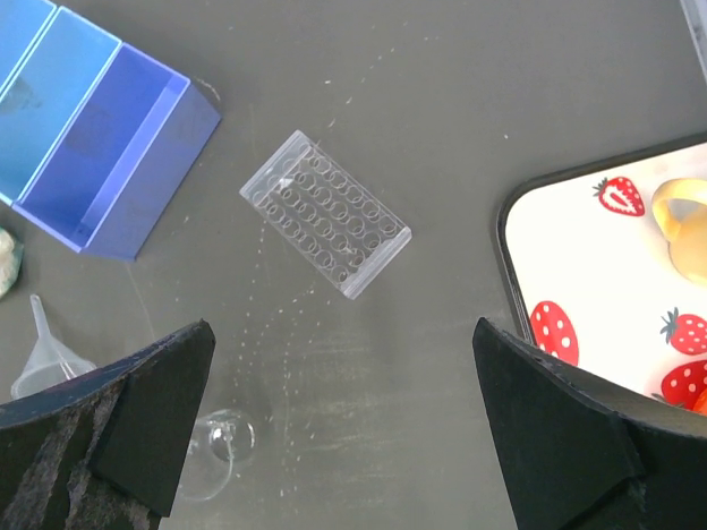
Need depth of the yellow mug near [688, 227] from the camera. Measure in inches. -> 12.8 inches.
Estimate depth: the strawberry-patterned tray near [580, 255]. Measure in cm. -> 36.6 centimeters.
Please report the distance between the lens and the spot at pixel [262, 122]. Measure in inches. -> 16.8 inches.
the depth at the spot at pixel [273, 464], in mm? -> 384 millimeters.
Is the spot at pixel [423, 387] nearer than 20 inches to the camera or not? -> Yes.
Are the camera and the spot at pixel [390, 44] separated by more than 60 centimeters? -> No.
